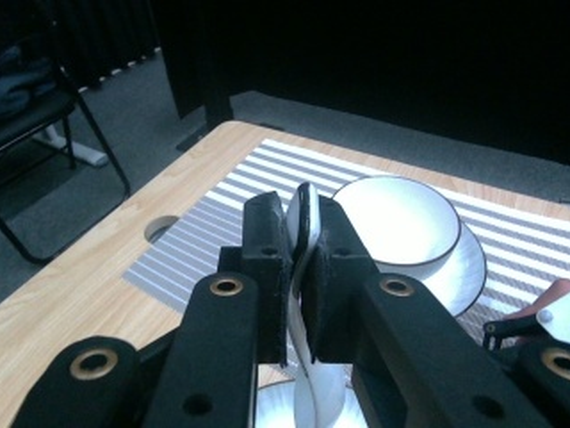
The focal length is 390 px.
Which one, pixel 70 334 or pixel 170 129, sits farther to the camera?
pixel 170 129

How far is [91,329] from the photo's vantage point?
1.197ft

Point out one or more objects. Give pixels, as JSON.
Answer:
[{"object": "white spoon", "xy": [305, 222]}]

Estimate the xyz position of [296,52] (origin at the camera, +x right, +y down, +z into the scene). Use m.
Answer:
(0.043, -0.650, 1.570)

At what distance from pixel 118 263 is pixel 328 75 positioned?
134.7 cm

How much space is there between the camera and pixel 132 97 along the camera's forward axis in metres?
2.045

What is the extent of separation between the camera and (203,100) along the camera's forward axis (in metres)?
1.526

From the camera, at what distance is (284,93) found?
172.2cm

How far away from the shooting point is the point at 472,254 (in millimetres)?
383

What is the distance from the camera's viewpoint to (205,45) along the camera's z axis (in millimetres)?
1337

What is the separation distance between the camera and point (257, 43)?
1.622 metres

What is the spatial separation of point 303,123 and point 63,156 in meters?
1.085

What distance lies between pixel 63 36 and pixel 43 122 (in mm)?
1139

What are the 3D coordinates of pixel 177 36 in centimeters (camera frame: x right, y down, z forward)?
(-38.3, -62.7, 134.0)

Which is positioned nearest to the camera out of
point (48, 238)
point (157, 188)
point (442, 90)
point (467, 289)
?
point (467, 289)

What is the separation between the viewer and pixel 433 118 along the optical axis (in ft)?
4.841

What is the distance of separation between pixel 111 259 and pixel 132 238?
37 mm

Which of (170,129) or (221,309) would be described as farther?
(170,129)
